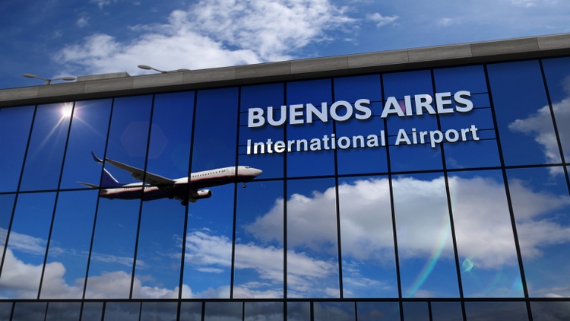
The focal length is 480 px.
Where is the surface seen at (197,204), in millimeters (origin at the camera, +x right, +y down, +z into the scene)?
(-3787, 1885, 20875)

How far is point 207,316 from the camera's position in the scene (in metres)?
19.0

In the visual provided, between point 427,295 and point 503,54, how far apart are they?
35.2ft

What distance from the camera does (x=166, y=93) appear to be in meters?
23.3

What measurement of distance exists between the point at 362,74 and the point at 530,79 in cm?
705

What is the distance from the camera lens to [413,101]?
21.0 meters

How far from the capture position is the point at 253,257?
1948cm

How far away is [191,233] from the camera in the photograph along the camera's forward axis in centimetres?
2038

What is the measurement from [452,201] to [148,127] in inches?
546

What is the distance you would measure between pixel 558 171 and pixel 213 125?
14.3 meters

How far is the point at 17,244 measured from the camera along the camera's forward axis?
71.4 ft

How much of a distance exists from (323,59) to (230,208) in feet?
25.8

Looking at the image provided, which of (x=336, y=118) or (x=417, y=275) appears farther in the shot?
(x=336, y=118)

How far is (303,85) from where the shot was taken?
2230 centimetres

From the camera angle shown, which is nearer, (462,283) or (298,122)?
(462,283)

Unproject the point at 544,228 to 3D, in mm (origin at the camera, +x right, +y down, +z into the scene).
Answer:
(9629, 2524, 17953)

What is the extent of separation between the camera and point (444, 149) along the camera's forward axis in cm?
1980

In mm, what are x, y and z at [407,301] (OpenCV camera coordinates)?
(4530, 5203, 17859)

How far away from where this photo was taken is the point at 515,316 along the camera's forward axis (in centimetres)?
1705

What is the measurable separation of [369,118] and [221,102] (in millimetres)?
6877
